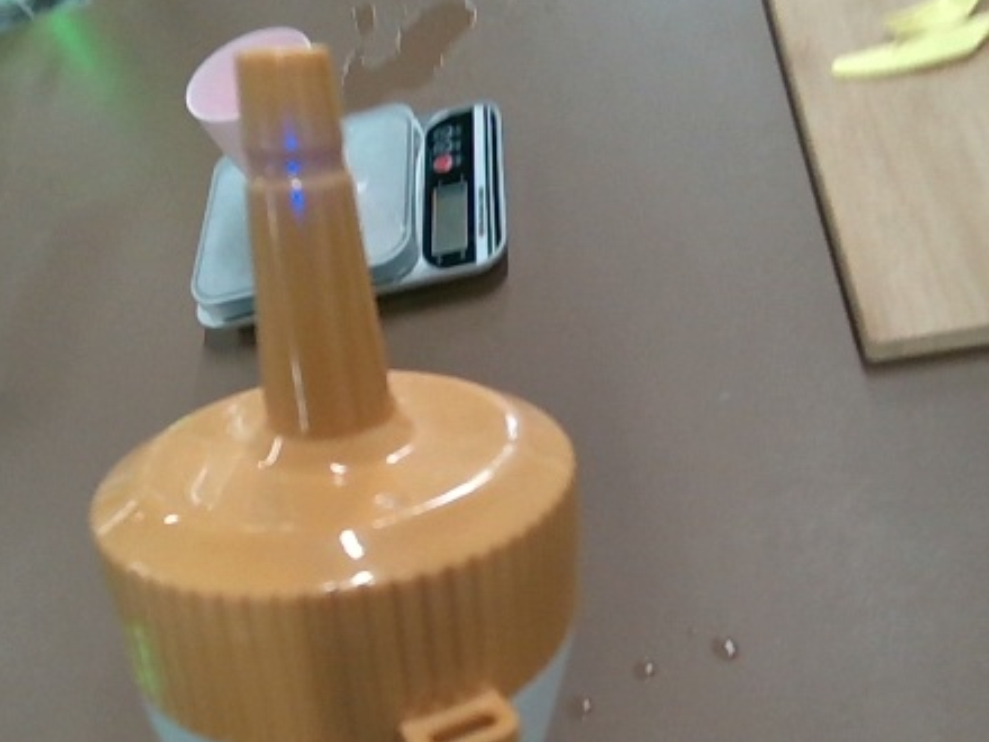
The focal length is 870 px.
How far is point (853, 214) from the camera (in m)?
0.448
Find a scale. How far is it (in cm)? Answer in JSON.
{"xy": [428, 176], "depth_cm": 54.9}
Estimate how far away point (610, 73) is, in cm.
58.2
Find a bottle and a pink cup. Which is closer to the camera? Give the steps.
Bottle: at (338, 552), depth ≈ 7.2 cm
Pink cup: at (212, 102), depth ≈ 47.8 cm
Depths: 7.2 < 47.8
Closer: bottle
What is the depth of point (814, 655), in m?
0.365
